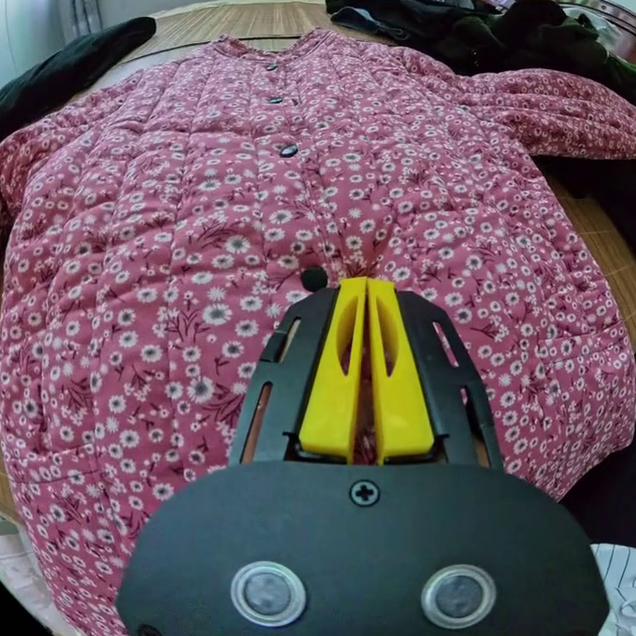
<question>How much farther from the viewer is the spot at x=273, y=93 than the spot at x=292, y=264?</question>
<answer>Roughly 81 mm</answer>
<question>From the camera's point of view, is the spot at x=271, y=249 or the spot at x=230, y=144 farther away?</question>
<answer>The spot at x=230, y=144</answer>
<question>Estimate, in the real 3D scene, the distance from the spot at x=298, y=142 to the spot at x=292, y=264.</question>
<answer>Roughly 121 mm</answer>
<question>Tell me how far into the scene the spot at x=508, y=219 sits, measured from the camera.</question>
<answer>Roughly 182 mm</answer>
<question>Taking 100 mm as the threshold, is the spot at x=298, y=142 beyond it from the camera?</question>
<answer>Yep</answer>
